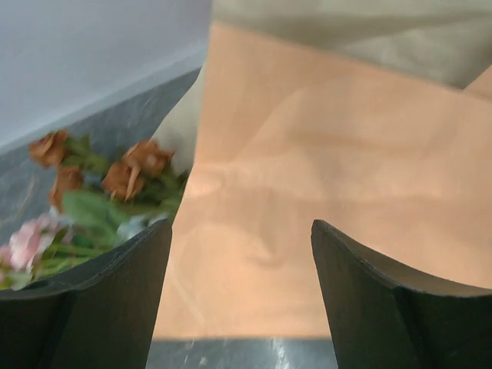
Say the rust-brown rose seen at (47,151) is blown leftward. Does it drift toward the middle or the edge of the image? the edge
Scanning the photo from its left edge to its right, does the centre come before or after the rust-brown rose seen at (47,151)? after
